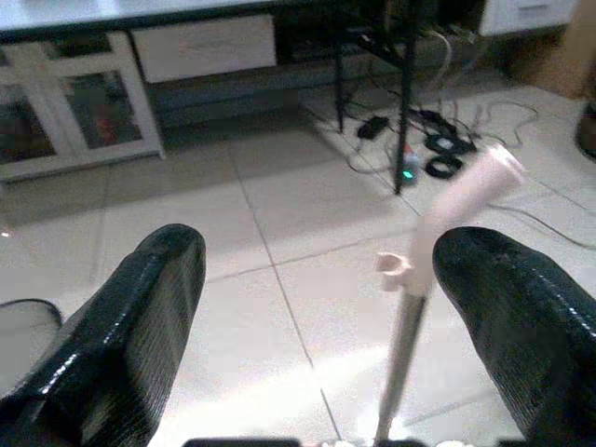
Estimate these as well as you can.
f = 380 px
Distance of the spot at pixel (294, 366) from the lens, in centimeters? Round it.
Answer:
The depth is 84cm.
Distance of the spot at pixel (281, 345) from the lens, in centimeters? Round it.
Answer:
The depth is 88cm.
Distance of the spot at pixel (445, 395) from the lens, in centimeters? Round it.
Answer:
The depth is 78cm.
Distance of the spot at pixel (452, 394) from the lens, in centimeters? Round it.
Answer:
The depth is 78cm.
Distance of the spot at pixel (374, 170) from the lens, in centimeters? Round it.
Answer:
The depth is 144cm.
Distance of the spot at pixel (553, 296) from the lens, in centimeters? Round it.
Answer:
The depth is 6cm.
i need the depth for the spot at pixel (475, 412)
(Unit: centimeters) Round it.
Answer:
75cm.
